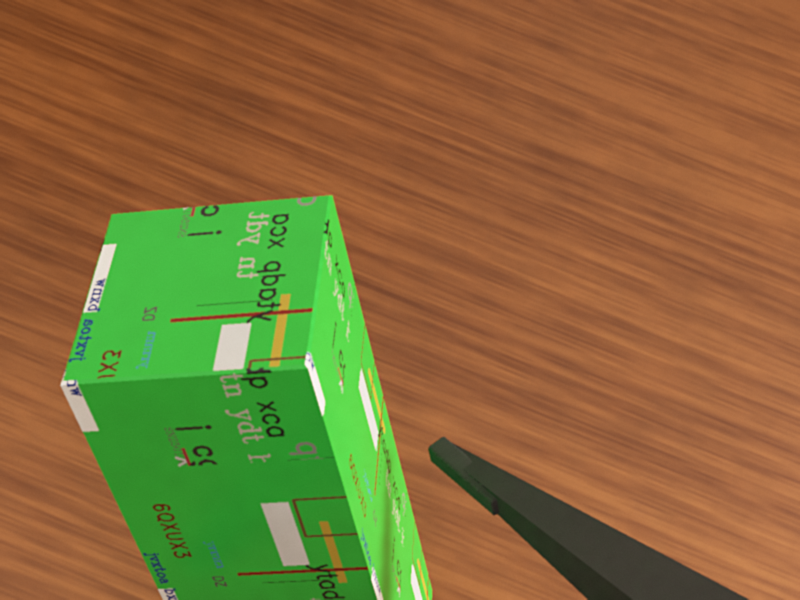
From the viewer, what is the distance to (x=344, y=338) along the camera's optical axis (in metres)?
0.430

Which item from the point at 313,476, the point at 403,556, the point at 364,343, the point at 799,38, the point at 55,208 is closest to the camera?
the point at 313,476

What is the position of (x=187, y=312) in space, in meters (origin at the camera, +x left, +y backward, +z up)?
(0.058, -0.401, -0.003)

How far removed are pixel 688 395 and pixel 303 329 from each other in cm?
33.5

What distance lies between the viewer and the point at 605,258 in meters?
0.697

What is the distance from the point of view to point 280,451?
0.404 m

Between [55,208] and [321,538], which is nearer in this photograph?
[321,538]

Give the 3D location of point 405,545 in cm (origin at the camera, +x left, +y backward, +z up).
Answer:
(-0.2, -51.2, -8.6)

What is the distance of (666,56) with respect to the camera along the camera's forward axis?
72.8cm

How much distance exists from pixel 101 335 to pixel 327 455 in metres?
0.070

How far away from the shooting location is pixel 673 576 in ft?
1.380

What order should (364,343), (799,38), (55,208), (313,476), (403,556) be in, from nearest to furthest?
(313,476)
(364,343)
(403,556)
(55,208)
(799,38)

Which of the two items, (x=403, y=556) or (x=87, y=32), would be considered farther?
(x=87, y=32)

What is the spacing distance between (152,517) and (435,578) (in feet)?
0.807

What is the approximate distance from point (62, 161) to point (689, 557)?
345 millimetres

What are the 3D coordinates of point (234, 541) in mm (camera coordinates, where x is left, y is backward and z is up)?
(49, -435, -72)

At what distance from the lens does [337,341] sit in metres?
0.419

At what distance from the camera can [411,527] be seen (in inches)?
20.81

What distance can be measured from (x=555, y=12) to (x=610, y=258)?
13.1cm

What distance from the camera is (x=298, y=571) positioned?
44.4cm

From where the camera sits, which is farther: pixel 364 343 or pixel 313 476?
pixel 364 343

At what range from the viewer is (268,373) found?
381 mm

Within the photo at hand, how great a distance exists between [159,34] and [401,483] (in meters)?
0.302
